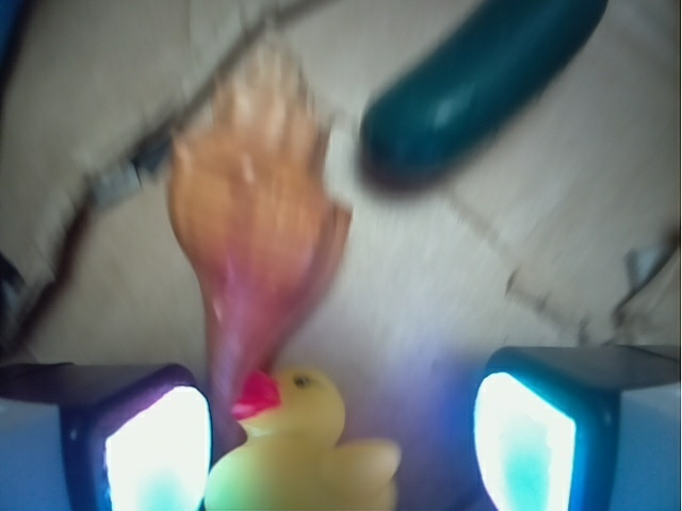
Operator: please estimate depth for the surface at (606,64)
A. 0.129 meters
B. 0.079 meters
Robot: B
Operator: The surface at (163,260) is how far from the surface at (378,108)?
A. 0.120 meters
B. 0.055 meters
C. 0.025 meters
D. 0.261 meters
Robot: B
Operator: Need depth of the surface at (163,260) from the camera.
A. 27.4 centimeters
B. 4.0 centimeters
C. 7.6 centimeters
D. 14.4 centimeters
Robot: C
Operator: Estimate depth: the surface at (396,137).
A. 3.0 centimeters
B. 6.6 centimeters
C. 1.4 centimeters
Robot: B
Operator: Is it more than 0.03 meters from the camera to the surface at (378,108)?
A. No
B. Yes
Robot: B
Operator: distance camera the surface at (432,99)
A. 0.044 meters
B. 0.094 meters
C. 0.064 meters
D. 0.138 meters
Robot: C
